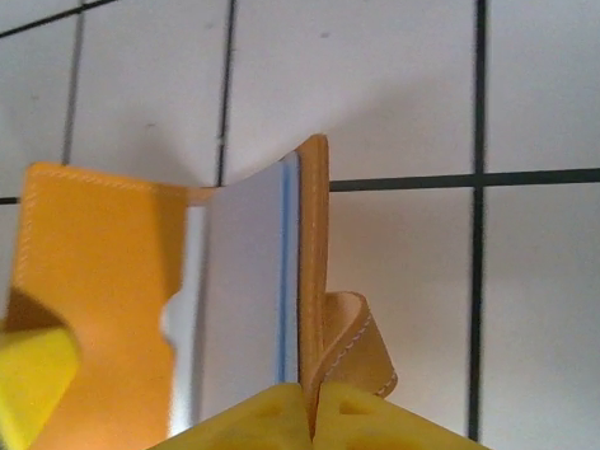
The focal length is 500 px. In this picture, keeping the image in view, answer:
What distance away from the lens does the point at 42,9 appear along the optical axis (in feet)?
0.907

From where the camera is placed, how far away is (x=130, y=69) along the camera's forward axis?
9.25 inches

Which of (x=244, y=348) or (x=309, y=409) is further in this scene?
(x=244, y=348)

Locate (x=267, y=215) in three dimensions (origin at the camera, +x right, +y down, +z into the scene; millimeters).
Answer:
(-9, -3, 147)

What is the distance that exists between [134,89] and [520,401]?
0.201 meters

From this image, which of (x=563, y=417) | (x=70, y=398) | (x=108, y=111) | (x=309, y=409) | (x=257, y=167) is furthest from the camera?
(x=108, y=111)

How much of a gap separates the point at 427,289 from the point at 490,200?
0.107 feet

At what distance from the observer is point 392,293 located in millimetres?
161

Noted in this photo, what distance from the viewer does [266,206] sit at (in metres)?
0.149

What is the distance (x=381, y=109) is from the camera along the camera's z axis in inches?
6.68

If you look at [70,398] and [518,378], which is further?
[70,398]

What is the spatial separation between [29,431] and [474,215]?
14.6cm

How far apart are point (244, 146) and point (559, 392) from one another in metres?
0.134

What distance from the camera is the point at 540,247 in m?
0.141

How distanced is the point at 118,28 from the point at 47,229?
123 millimetres

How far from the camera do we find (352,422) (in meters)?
0.074

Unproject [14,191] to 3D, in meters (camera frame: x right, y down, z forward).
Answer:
(-0.155, -0.018, 0.271)

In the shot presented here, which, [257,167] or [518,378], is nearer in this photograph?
[518,378]

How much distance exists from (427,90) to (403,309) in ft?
0.232

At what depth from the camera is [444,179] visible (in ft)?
0.515

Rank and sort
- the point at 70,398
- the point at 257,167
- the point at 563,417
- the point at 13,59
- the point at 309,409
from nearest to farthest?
the point at 309,409
the point at 563,417
the point at 70,398
the point at 257,167
the point at 13,59

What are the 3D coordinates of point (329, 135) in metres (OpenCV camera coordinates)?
(0.011, -0.032, 0.179)

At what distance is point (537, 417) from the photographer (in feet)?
0.448
